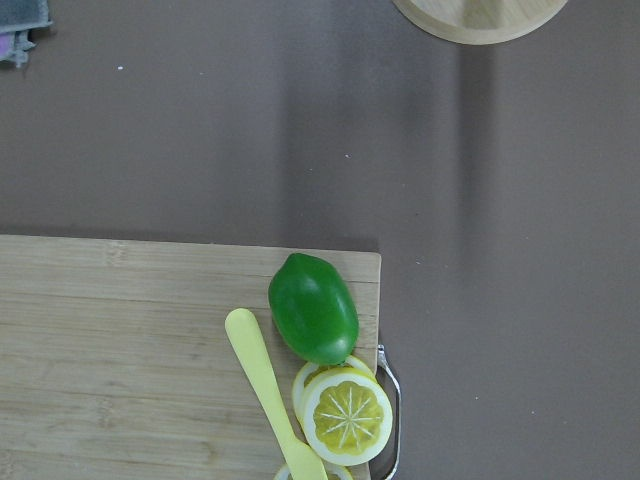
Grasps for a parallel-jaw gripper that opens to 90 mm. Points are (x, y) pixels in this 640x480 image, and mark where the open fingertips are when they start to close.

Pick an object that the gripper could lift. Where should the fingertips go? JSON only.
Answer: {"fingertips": [[267, 330], [363, 282]]}

